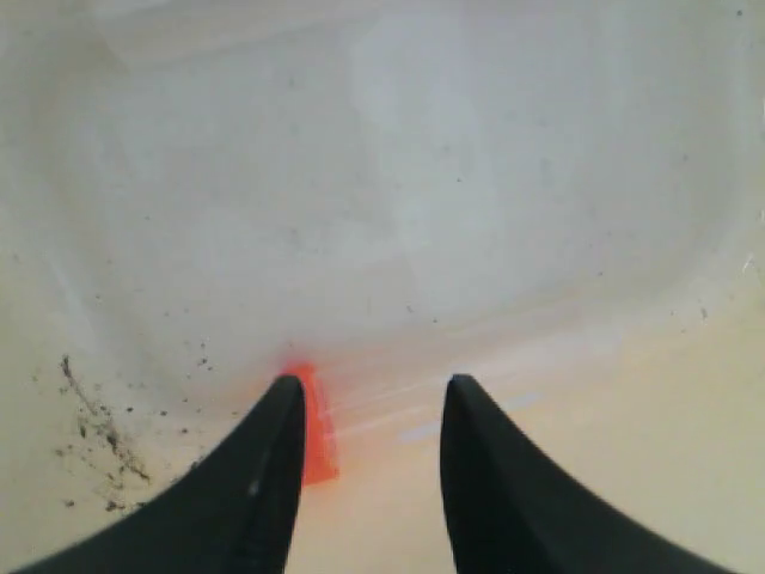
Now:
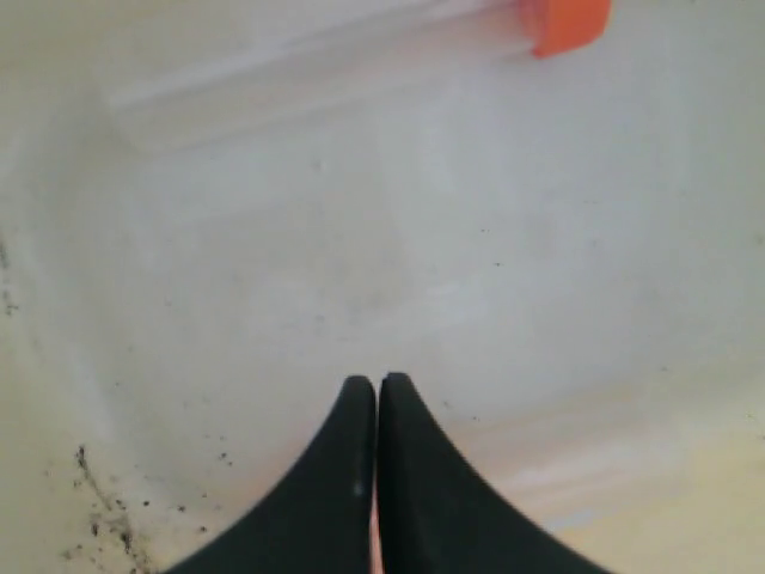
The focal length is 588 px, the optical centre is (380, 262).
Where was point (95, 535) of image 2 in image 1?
[83, 436]
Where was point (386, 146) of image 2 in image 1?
[354, 64]
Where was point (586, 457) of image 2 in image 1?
[530, 351]
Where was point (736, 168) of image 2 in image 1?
[667, 88]
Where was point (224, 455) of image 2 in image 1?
[204, 360]
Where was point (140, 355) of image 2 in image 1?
[120, 268]
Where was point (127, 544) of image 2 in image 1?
[113, 445]
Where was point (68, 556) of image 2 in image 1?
[61, 454]
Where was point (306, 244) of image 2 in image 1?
[279, 160]
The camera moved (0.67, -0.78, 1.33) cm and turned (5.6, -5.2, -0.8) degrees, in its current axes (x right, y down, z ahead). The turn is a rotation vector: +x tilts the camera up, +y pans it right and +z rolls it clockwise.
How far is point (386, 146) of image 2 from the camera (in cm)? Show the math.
In image 1: (354, 64)
Lens distortion: small
With the camera's turn undone = (354, 64) rotated by (-5.6, 5.2, 0.8) degrees = (410, 126)
Disparity in x = 410 − 386 = 24 px
Pixels from centre = 410 − 380 = 30 px
Depth = (focal length × move right − pixels from centre × move ahead) ÷ disparity = (588 × 0.67 − 30 × 1.33) ÷ 24 = (393.96 − 39.9) ÷ 24 = 354.06 ÷ 24 = 14.8 cm
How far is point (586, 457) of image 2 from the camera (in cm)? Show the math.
In image 1: (530, 351)
Lens distortion: small
With the camera's turn undone = (530, 351) rotated by (-5.6, 5.2, 0.8) degrees = (590, 417)
Disparity in y = 417 − 457 = -40 px
Pixels from centre = 417 − 262 = 155 px
Depth = (focal length × move down − pixels from centre × move ahead) ÷ disparity = (588 × (-0.78) − 155 × 1.33) ÷ (-40) = (-458.64 − 206.15) ÷ (-40) = -664.79 ÷ (-40) = 16.6 cm
